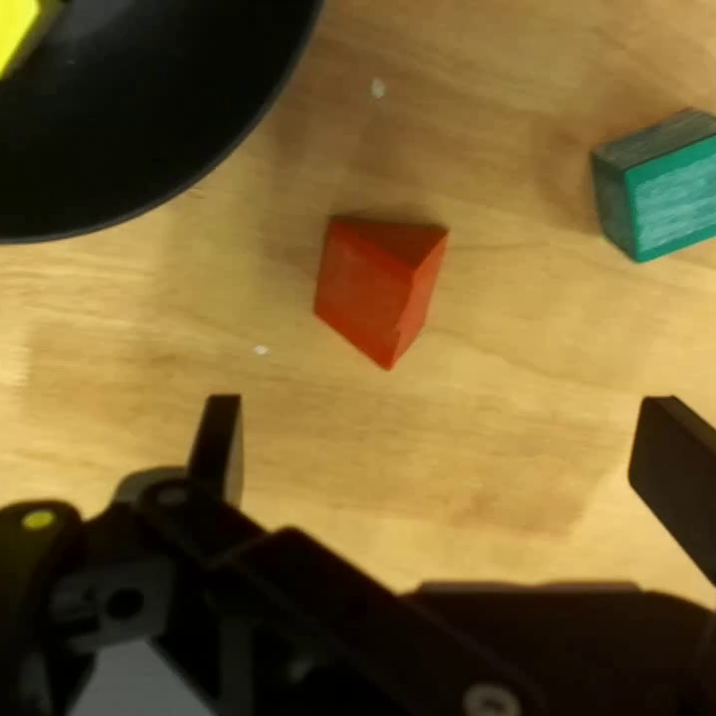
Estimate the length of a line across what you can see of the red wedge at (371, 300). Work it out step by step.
True size ≈ 4.8 cm
Opposite edges: (360, 350), (389, 221)
Size in pixels = sqrt((389 - 360)^2 + (350 - 221)^2) = 132 px
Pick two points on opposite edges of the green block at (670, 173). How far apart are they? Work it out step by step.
True size ≈ 4.4 cm
Opposite edges: (652, 125), (696, 243)
Size in pixels = sqrt((696 - 652)^2 + (243 - 125)^2) = 126 px
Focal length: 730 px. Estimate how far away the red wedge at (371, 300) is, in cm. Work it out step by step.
Depth = focal length * true size / size in pixels = 730 * 4.8 / 132 = 26.5 cm
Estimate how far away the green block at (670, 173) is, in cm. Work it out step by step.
Depth = focal length * true size / size in pixels = 730 * 4.4 / 126 = 25.5 cm
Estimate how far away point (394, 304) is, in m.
0.241
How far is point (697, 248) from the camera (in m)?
0.294
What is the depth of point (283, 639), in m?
0.086
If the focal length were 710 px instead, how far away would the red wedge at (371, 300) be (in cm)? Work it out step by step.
Depth = focal length * true size / size in pixels = 710 * 4.8 / 132 = 25.8 cm
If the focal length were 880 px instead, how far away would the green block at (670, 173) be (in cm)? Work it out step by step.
Depth = focal length * true size / size in pixels = 880 * 4.4 / 126 = 30.7 cm
